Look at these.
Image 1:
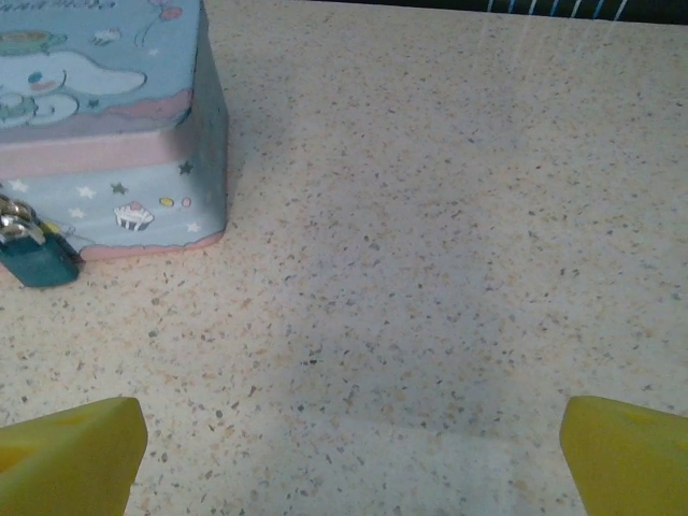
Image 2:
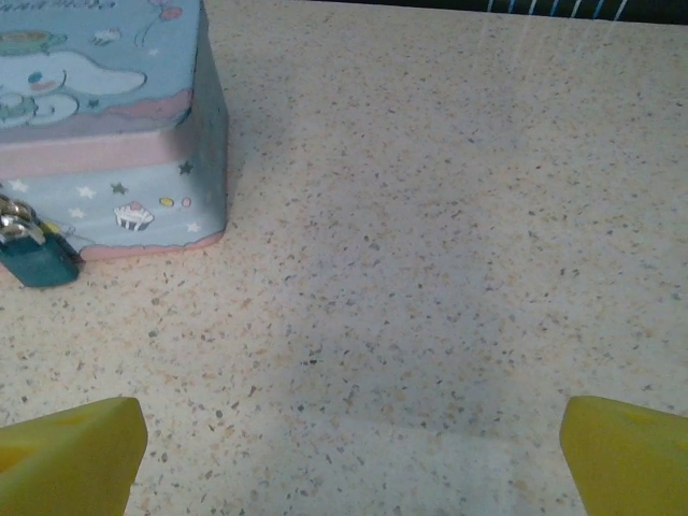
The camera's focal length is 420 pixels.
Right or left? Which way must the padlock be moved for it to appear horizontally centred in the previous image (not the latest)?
Right
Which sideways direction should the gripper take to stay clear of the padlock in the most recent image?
Right
